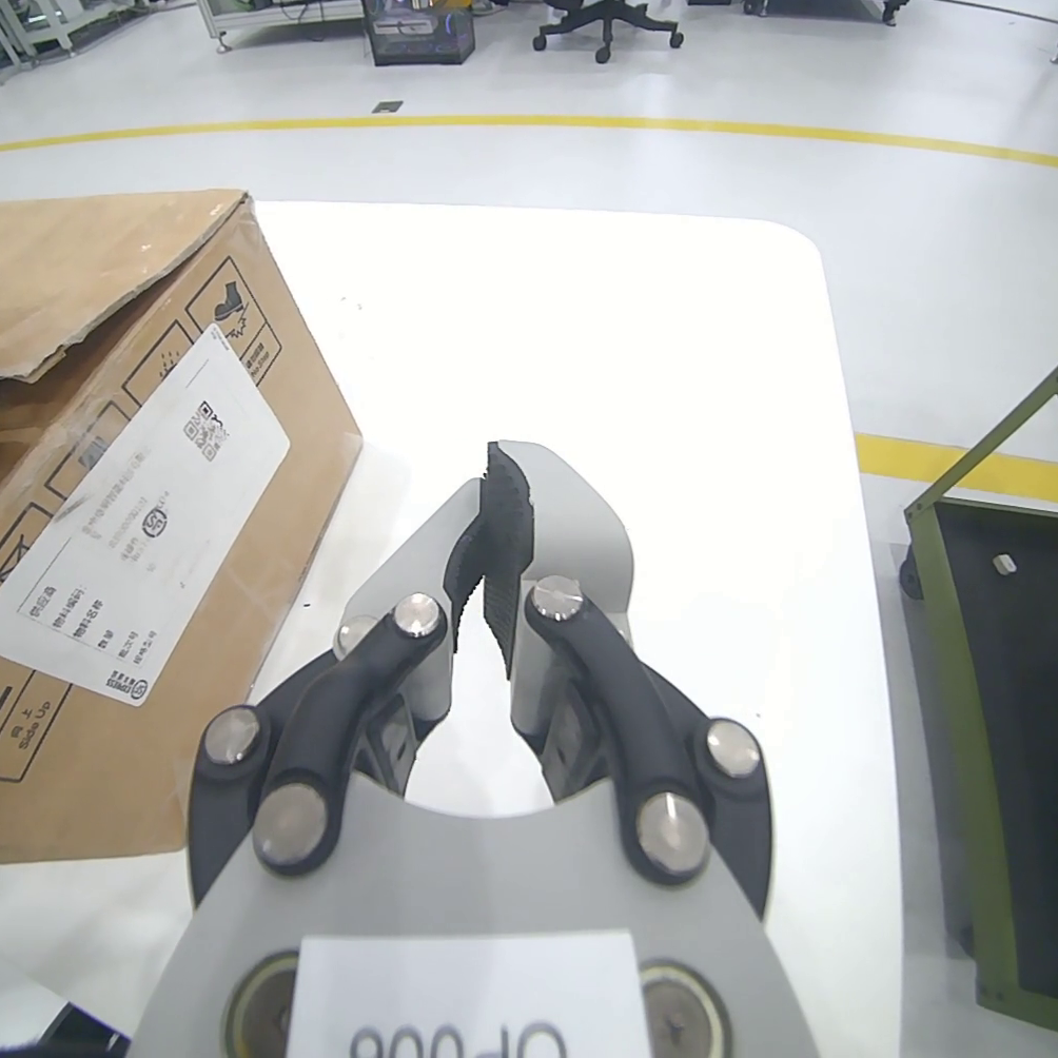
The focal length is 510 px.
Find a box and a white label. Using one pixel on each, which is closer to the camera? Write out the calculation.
Box: at (80, 537), depth ≈ 15.3 cm
White label: at (135, 537), depth ≈ 17.3 cm
Depths: 15.3 < 17.3
Closer: box
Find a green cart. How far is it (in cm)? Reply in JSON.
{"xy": [1027, 682], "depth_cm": 64.0}
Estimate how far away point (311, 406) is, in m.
0.27
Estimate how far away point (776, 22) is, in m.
2.30
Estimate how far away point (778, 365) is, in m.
0.34
